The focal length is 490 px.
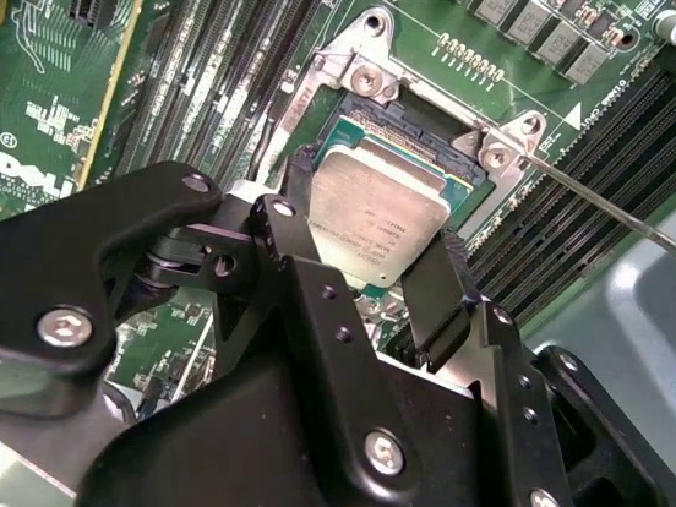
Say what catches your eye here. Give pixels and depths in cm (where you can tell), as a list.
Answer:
- thin locking lever (630, 224)
- cpu (368, 206): 14.7 cm

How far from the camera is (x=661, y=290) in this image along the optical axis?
161mm

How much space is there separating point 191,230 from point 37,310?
0.042 metres

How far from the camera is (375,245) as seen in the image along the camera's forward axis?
0.155m

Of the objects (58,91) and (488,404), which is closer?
(488,404)

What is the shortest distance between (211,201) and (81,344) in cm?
5.2

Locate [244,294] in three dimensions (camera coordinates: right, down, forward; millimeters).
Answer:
(-21, 9, 111)

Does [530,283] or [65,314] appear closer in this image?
[65,314]

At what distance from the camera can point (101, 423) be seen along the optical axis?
64 millimetres

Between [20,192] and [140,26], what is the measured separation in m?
0.092

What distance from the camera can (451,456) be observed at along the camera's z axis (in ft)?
0.261

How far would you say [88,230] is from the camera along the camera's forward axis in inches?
3.12

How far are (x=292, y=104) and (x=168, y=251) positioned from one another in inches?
2.49

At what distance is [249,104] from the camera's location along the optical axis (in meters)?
0.142

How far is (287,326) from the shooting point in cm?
8.5

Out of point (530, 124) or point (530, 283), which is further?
point (530, 283)

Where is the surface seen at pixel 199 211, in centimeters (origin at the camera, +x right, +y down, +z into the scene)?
(-3.0, -0.9, 10.3)

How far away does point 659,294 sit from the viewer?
0.530 feet
